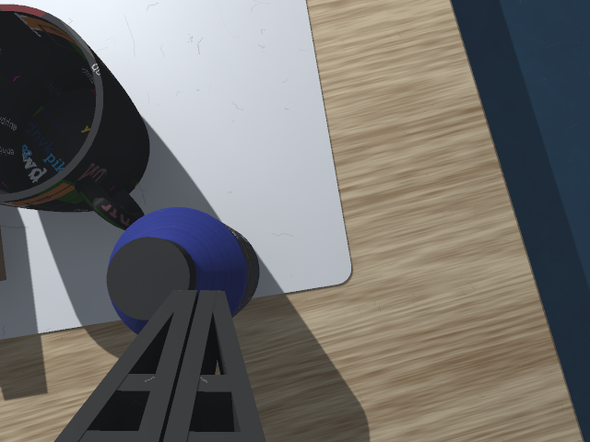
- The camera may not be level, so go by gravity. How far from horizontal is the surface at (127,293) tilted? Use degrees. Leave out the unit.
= 0
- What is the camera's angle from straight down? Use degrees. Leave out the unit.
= 5
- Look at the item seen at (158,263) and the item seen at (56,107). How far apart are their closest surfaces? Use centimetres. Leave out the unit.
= 1.0
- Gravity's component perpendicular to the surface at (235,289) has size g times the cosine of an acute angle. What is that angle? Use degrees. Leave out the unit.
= 57
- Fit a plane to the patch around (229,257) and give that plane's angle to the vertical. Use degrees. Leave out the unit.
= 33
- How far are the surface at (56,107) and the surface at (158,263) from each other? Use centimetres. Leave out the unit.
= 20.1
